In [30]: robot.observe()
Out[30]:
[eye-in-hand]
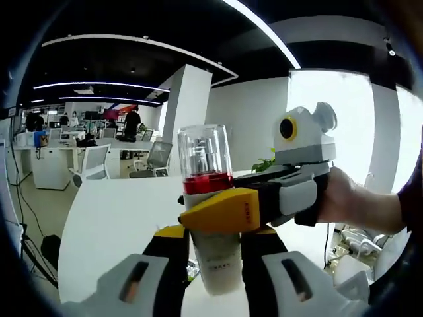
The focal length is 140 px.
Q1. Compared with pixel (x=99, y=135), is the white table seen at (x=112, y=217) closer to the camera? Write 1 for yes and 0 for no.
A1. 1

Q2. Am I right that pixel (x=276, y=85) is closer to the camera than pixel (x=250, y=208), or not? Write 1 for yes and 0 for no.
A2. 0

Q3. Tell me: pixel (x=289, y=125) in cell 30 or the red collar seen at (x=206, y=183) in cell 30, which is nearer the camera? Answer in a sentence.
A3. The red collar seen at (x=206, y=183) in cell 30 is closer.

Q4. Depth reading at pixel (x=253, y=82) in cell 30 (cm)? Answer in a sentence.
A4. The depth is 284 cm.

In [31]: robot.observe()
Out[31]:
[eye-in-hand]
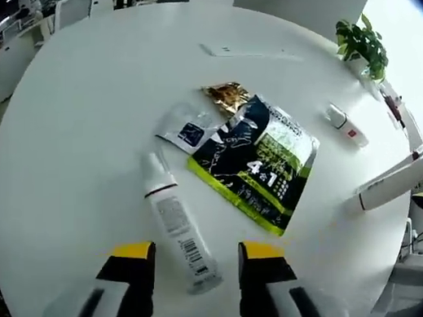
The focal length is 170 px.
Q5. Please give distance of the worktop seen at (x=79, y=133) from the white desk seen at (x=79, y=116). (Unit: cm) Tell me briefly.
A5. Looks like 3 cm.

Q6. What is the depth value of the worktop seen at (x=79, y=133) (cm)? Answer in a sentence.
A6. The depth is 16 cm.

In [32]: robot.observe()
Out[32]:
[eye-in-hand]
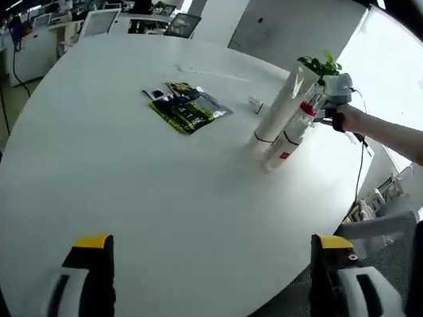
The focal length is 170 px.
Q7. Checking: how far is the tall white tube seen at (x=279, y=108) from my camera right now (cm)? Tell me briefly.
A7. Roughly 25 cm.

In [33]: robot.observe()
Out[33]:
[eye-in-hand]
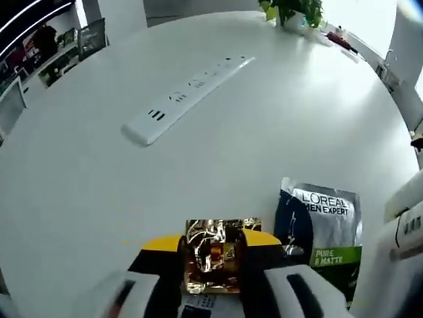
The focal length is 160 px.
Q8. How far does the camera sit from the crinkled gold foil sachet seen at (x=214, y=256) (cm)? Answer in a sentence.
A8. I'd estimate 10 cm.

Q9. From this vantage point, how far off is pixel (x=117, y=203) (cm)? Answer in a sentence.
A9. The camera is 14 cm from pixel (x=117, y=203).

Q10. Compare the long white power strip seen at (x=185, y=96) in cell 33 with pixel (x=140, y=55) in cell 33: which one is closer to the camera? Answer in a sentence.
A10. I'd say the long white power strip seen at (x=185, y=96) in cell 33.

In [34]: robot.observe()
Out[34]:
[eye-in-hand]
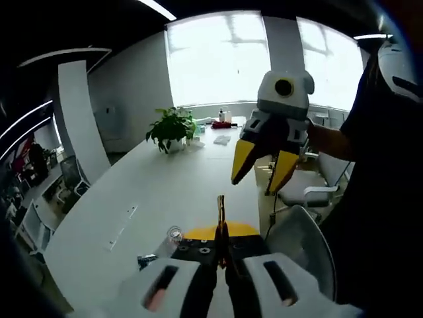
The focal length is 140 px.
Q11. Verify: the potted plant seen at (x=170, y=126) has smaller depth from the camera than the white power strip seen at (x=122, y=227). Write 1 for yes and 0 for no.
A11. 0

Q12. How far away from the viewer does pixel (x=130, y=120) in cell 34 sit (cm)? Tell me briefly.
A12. Roughly 258 cm.

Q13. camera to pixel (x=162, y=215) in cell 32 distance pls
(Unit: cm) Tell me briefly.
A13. Close to 19 cm.

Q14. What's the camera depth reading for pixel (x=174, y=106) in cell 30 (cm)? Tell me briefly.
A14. Roughly 278 cm from the viewpoint.

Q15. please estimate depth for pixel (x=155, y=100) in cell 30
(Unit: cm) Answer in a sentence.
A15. It's roughly 521 cm from the lens.

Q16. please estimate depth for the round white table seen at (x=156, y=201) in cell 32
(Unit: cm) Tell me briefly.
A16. About 20 cm.

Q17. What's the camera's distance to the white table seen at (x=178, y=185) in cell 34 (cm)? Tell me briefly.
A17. Depth: 73 cm.

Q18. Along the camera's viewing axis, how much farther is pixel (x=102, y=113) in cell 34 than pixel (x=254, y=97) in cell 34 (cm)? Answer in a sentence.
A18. Depth difference is 35 cm.

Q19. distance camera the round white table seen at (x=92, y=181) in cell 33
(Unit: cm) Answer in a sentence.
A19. The camera is 15 cm from the round white table seen at (x=92, y=181) in cell 33.

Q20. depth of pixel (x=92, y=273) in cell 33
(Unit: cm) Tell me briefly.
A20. Roughly 9 cm from the viewpoint.

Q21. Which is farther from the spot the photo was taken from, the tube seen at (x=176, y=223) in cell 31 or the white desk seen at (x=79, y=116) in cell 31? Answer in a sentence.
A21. I think the white desk.

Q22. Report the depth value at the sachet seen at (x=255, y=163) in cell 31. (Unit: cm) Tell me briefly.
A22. Maybe 18 cm.

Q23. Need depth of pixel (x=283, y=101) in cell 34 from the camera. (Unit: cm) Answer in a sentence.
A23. Pixel (x=283, y=101) in cell 34 sits about 16 cm away.

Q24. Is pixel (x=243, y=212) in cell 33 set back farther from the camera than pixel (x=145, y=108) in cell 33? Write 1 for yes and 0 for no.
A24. 0

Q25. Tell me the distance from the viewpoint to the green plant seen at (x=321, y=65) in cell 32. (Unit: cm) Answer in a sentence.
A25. The green plant seen at (x=321, y=65) in cell 32 sits about 76 cm away.

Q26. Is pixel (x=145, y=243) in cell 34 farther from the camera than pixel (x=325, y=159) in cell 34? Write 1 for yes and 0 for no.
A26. 0

